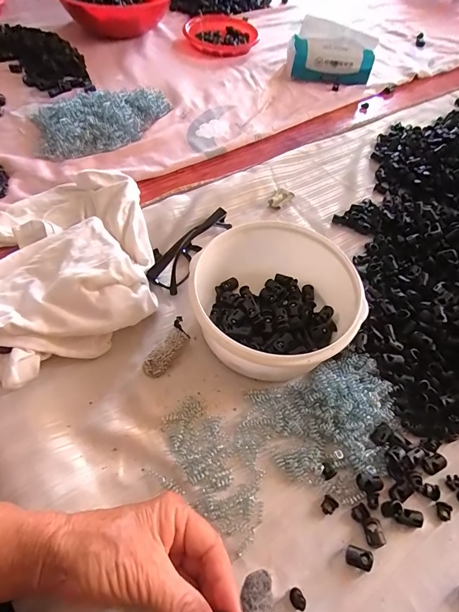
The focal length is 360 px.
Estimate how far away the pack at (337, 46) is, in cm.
68.4
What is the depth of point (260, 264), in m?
0.319
